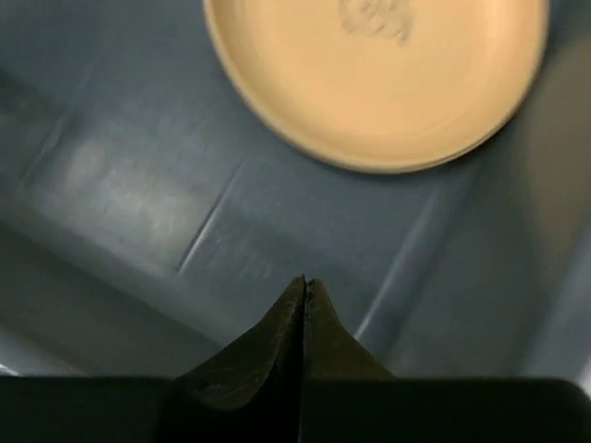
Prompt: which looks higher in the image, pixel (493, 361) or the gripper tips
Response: the gripper tips

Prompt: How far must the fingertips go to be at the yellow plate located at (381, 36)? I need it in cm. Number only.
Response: 22.1

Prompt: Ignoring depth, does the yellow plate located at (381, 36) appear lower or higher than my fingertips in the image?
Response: higher

